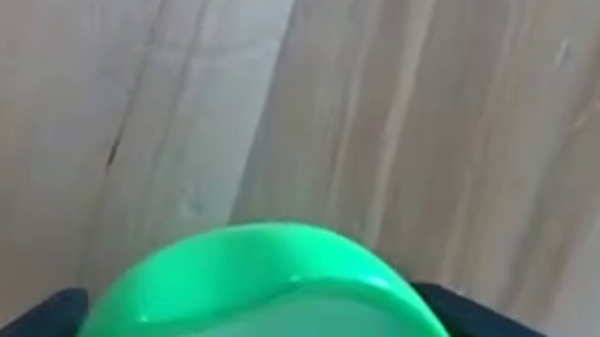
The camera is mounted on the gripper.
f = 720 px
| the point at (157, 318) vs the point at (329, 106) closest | The point at (157, 318). |
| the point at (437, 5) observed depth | 105 mm. |
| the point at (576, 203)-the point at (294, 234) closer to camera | The point at (294, 234). |
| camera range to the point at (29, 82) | 97 mm. |
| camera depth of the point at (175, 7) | 99 mm. |
